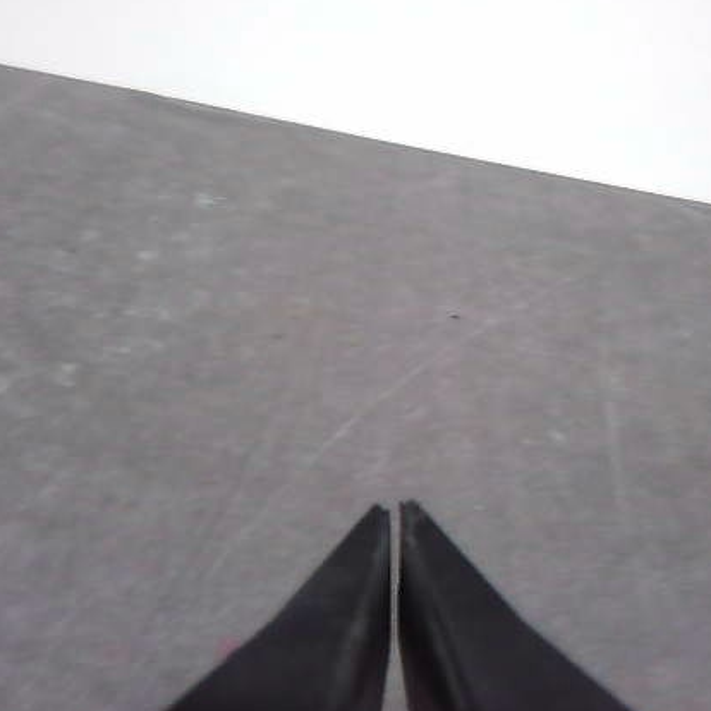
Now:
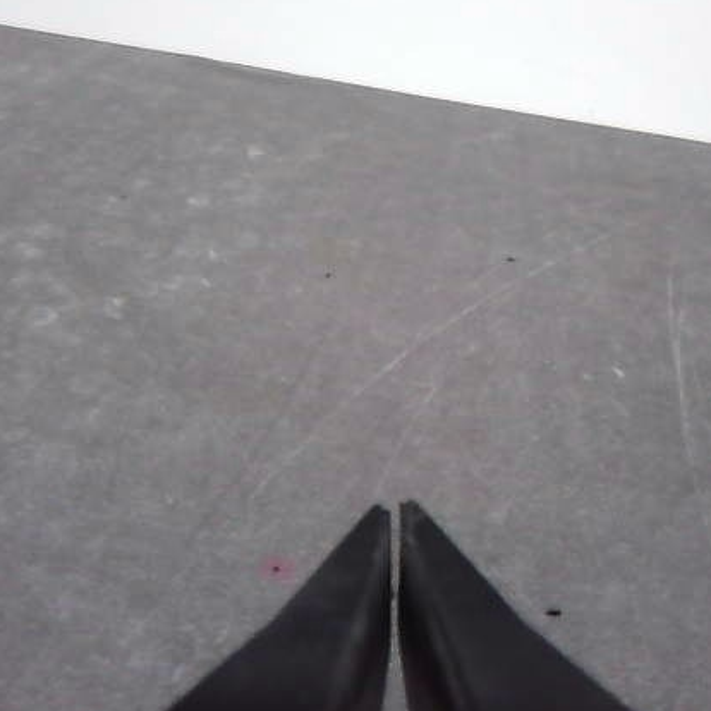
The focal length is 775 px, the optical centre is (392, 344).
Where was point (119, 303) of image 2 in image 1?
[70, 369]
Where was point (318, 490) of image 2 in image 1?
[273, 568]
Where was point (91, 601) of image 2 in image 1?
[52, 696]
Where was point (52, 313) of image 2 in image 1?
[3, 382]
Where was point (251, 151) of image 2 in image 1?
[200, 200]
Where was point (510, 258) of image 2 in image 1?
[455, 316]
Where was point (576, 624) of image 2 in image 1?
hidden
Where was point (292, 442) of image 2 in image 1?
[247, 517]
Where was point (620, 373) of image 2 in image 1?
[558, 438]
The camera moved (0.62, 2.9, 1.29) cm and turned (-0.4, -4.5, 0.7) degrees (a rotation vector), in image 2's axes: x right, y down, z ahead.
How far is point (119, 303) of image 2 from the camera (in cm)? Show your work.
In image 1: (70, 369)
Lens distortion: small
Corrected for the turn = (70, 369) rotated by (0.4, 4.5, -0.7) degrees = (140, 366)
Parallax in y = 366 - 303 = 63 px
Pixels from centre = 366 - 344 = 22 px
Depth = (focal length * move down - pixels from centre * move ahead) / parallax = (775 * 2.9 - 22 * 1.29) / 63 = (2247.5 - 28.38) / 63 = 2219.12 / 63 = 35.2 cm
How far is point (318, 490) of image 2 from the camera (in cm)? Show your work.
In image 1: (273, 568)
Lens distortion: small
Corrected for the turn = (273, 568) rotated by (0.4, 4.5, -0.7) degrees = (338, 561)
Parallax in y = 561 - 490 = 71 px
Pixels from centre = 561 - 344 = 217 px
Depth = (focal length * move down - pixels from centre * move ahead) / parallax = (775 * 2.9 - 217 * 1.29) / 71 = (2247.5 - 279.93) / 71 = 1967.57 / 71 = 27.7 cm
